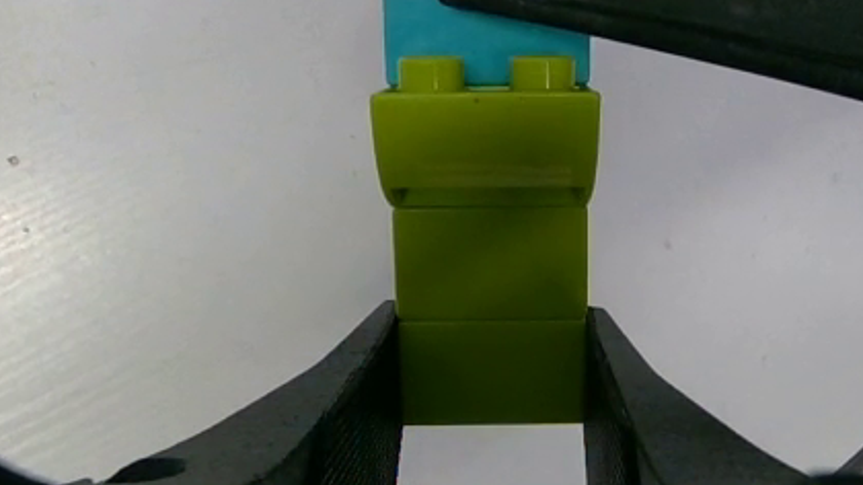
Query: I'd like to know the width of the lime green lego located at (485, 262). Tell me briefly.
Result: About 0.019 metres, judging by the image.
Query: From this vantage point, how far off is the lime green lego located at (485, 262)? Tell me briefly.
Result: Around 0.131 metres.
Query: How long is the lime green lego located at (485, 262)? Tell me briefly.
Result: About 0.031 metres.
Query: At what distance from the camera does the lime green brick located at (469, 372) appear? Tell me briefly.
Result: Roughly 0.136 metres from the viewpoint.
Query: Can you estimate how far the lime green lego located at (485, 262) is from the lime green brick located at (469, 372)? Answer in a sentence.
Result: The distance is about 0.020 metres.
